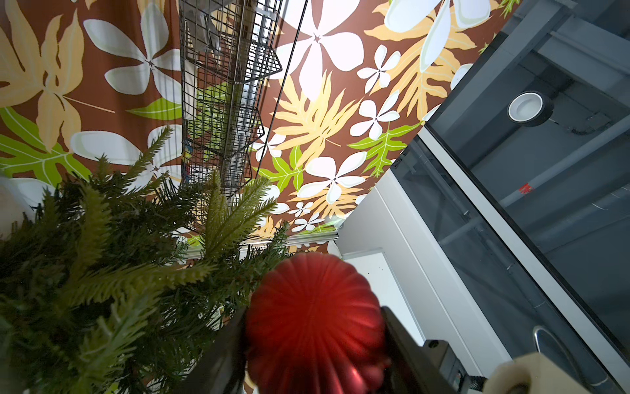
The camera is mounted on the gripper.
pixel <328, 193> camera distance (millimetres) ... 816
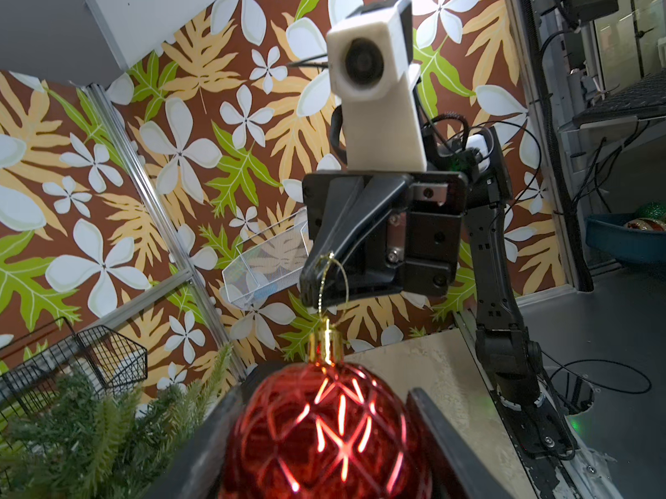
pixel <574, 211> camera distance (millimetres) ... 646
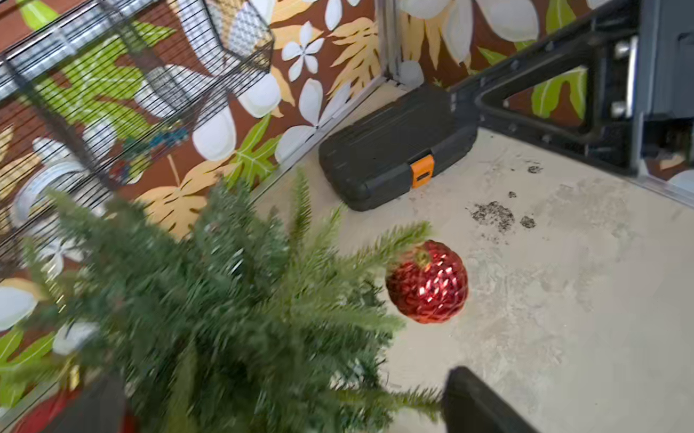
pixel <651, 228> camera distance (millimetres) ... 552
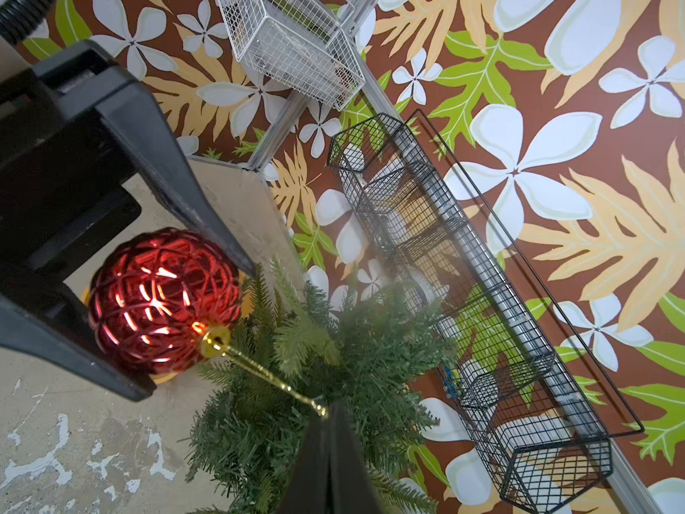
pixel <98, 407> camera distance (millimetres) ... 360
